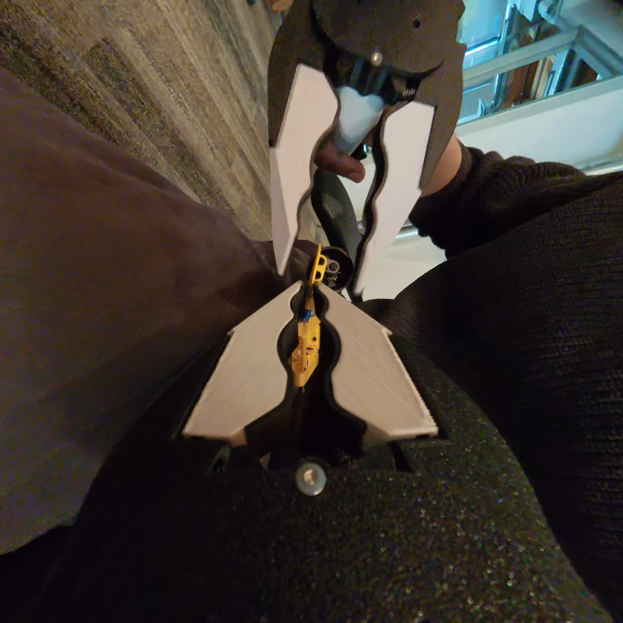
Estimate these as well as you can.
(1) Next: the spot at (291, 496) or the spot at (342, 165), which is closer to the camera? Use a full sentence.
Solution: Looking at the spot at (291, 496) and the spot at (342, 165), the camera sits closer to the spot at (291, 496).
(2) camera distance: the spot at (455, 420) less than the spot at (381, 276)?
Solution: yes
(3) What depth would a depth sensor at the camera report for the spot at (455, 232)? Use a full sentence.
Solution: Measured from the camera, the spot at (455, 232) is 336 mm away.
(4) What is the depth value of the spot at (621, 453)? Use a full sentence.
Solution: The z-distance from the camera to the spot at (621, 453) is 135 mm.
(5) Distance from the spot at (342, 165) to the spot at (455, 420)? Use a full sentence.
Solution: The real-world distance between the spot at (455, 420) and the spot at (342, 165) is approximately 170 mm.
(6) Measure the straight-line distance from the spot at (621, 453) to the spot at (455, 232). Use a full sentence.
Solution: The distance of the spot at (621, 453) from the spot at (455, 232) is about 267 mm.
(7) Report the depth value at the spot at (134, 174). Use a full sentence.
Solution: The photo places the spot at (134, 174) at a depth of 136 mm.
